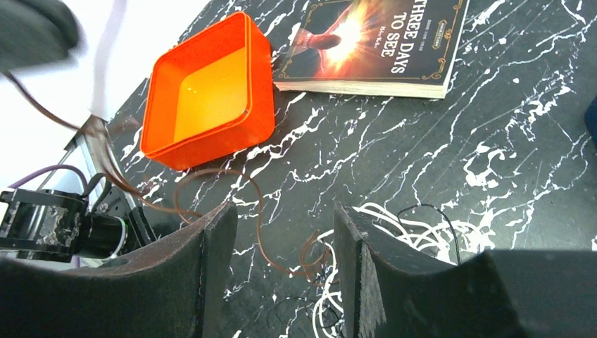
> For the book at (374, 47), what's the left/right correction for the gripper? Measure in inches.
right 4 in
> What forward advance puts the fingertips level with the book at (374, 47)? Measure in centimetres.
26 cm
